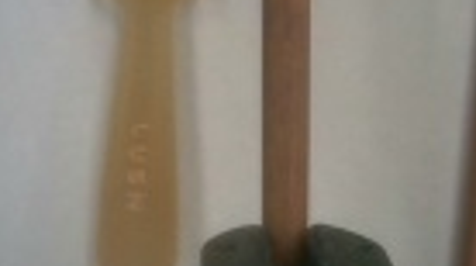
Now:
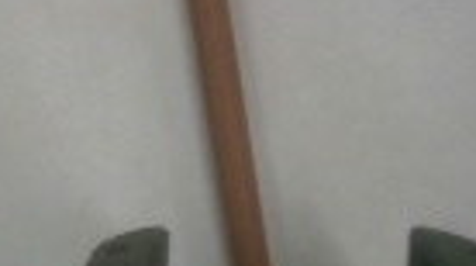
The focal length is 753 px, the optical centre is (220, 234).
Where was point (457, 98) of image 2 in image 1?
out of view
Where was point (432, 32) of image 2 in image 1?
out of view
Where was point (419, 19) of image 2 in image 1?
out of view
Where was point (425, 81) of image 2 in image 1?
out of view
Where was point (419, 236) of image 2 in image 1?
on the gripper
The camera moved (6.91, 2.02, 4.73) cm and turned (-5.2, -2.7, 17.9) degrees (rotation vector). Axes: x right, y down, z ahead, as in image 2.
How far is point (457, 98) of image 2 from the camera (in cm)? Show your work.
Same point in image 1: out of view, so can't triangulate
Depth by eye ≈ 13.1 cm
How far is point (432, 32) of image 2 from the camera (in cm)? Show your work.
Same point in image 1: out of view, so can't triangulate
Depth by eye ≈ 13.1 cm
